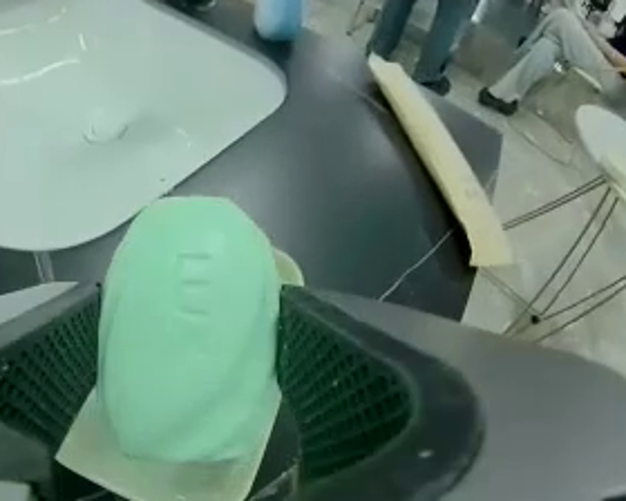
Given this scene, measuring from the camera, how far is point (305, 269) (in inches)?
8.04

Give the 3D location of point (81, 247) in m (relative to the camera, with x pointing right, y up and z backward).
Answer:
(-0.123, -0.006, -0.161)

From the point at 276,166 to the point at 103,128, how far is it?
5.16 inches

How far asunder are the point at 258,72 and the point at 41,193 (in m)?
0.217

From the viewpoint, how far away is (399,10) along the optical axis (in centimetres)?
155.0

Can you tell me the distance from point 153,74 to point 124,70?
2.9 centimetres

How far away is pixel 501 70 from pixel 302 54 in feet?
7.611

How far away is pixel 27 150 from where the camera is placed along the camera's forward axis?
6.73 inches

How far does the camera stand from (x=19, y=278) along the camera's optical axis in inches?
5.50

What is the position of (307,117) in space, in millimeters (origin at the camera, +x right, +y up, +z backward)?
(-1, 106, -268)

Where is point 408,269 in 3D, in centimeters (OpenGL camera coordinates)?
(5.8, -1.3, -22.7)

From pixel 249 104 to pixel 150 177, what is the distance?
0.364 ft

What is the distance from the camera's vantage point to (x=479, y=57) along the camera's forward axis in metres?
2.051

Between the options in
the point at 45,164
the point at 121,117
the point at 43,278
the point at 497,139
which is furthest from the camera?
the point at 497,139

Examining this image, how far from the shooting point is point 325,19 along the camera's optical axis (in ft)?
6.679

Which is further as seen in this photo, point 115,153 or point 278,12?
point 278,12

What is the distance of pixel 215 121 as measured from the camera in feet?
0.779

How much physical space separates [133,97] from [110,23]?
0.145 m

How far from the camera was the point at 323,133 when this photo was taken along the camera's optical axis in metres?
0.263

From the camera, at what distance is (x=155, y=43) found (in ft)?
0.873

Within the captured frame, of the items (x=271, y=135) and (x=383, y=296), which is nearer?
(x=383, y=296)

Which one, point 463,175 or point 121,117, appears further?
point 463,175

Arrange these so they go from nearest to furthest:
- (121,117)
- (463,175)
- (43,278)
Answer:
(43,278) → (121,117) → (463,175)
